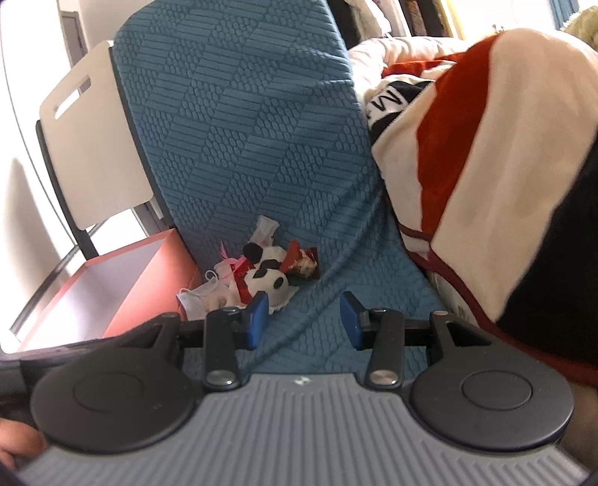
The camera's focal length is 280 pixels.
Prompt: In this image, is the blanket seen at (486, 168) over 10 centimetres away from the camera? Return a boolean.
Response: true

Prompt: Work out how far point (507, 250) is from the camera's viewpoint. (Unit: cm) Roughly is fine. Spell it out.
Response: fourteen centimetres

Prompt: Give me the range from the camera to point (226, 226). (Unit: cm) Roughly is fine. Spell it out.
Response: forty-six centimetres

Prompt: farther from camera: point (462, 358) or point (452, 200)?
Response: point (452, 200)

